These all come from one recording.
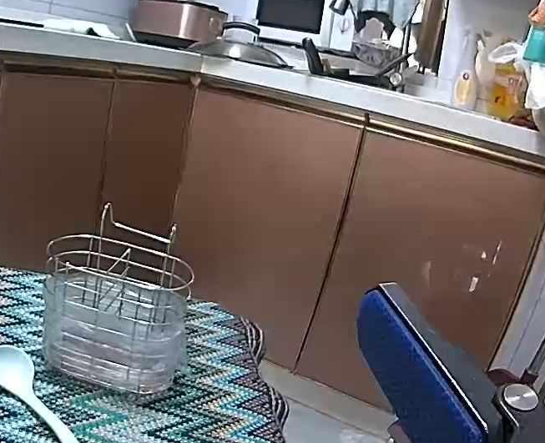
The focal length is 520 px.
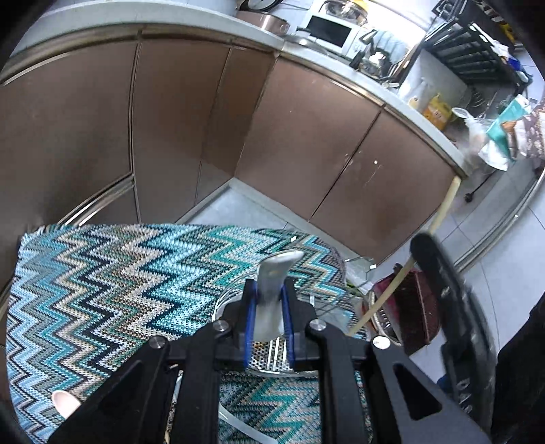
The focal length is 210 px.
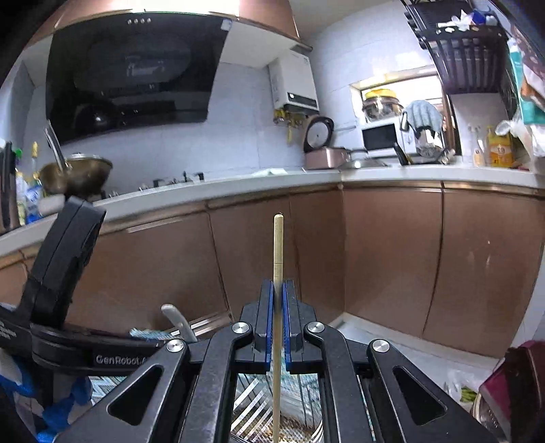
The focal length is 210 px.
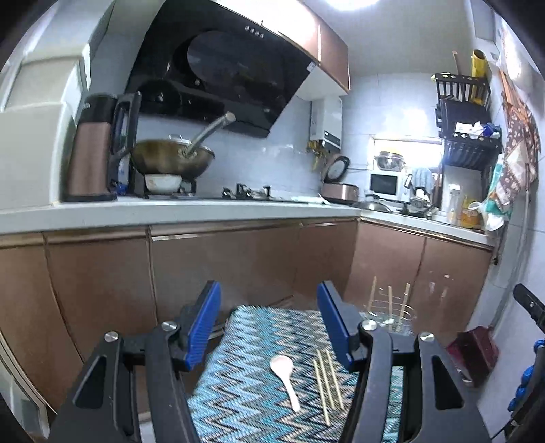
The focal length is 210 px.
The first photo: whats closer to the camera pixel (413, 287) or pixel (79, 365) pixel (79, 365)
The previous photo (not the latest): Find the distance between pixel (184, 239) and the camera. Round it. 0.5m
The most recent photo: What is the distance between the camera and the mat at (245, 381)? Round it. 0.4m
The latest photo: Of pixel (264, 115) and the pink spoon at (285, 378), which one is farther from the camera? pixel (264, 115)
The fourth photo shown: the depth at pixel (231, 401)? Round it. 0.3m
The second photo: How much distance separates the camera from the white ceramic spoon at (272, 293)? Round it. 0.1m
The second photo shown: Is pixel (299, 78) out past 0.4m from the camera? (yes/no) yes
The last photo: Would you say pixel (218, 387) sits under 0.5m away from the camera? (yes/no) yes
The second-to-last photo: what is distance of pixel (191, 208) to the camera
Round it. 0.5m
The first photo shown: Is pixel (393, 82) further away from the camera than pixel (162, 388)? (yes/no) yes
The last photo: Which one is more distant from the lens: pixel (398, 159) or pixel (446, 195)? pixel (398, 159)
